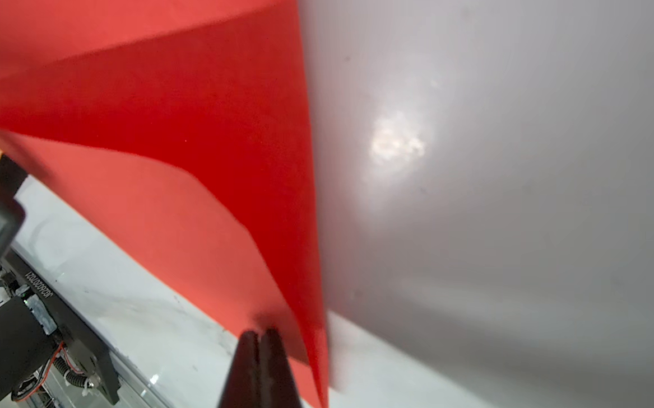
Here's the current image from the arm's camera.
Looking at this photo, is the spot at pixel (92, 326) farther from the camera than the spot at pixel (163, 361)?
=> yes
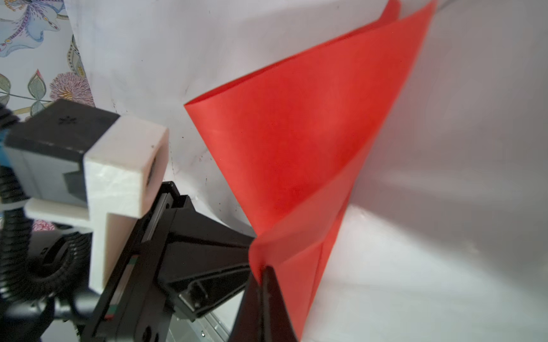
Looking at this photo, is the spot at pixel (425, 172) farther from the camera than the spot at pixel (371, 299)?
=> no
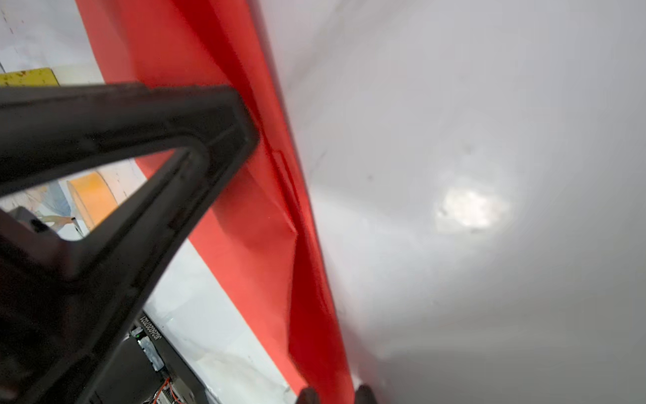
Looking at this photo, is the spot at pixel (270, 388) farther from the camera than the spot at pixel (272, 167)?
=> yes
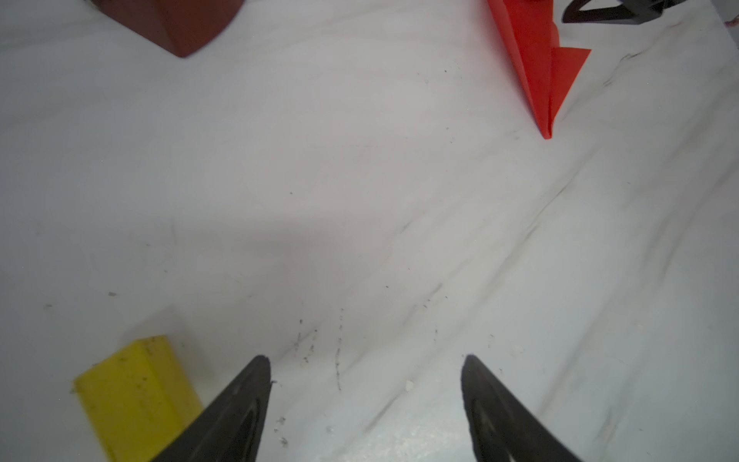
Looking at this photo, is the spot at pixel (647, 314) farther from the camera than the spot at pixel (99, 409)?
=> yes
